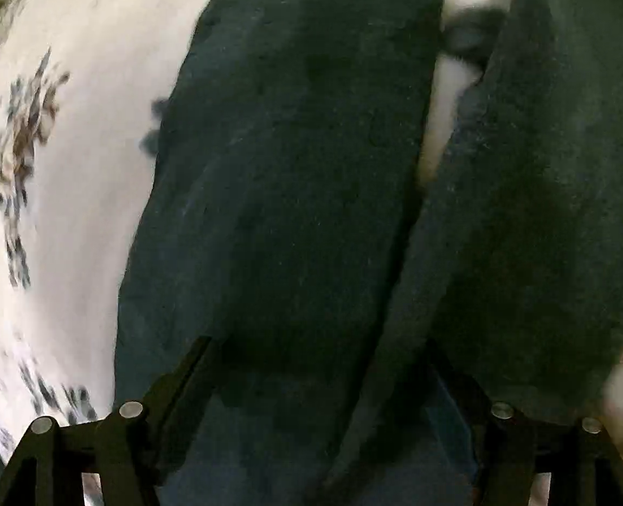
Input: point <515, 74> further from lens than point <143, 414>
Yes or no?
Output: Yes
Input: point <381, 74> further from lens than point <183, 303>
Yes or no?
Output: No
Input: How far apart are point <260, 84> and point <306, 8> in real space, point to point? [mm]
Output: 44mm
